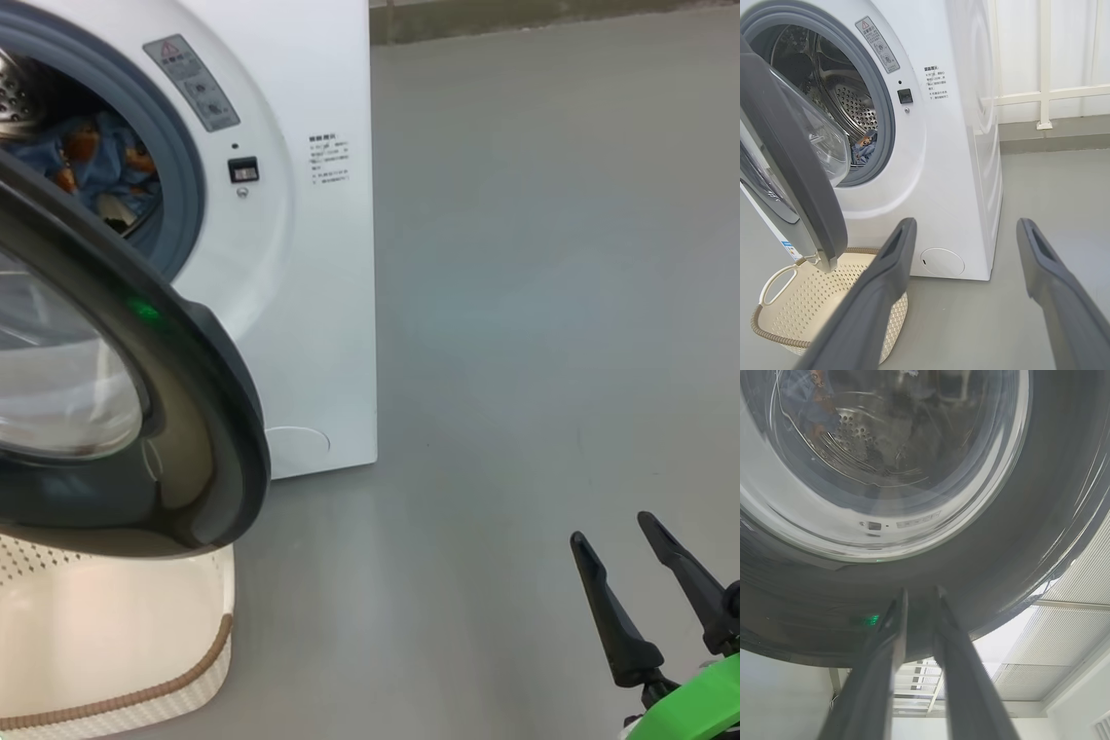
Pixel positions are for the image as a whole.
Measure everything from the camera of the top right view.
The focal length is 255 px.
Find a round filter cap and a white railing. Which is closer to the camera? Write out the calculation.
Round filter cap: at (942, 261), depth ≈ 56.9 cm
White railing: at (1092, 87), depth ≈ 107.4 cm
Depths: 56.9 < 107.4
Closer to the camera: round filter cap
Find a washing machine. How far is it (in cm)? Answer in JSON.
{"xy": [947, 154], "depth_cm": 42.1}
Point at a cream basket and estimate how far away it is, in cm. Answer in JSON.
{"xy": [779, 329], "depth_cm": 50.9}
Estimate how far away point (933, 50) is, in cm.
34.0
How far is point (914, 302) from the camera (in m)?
0.58
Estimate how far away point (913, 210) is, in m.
0.50
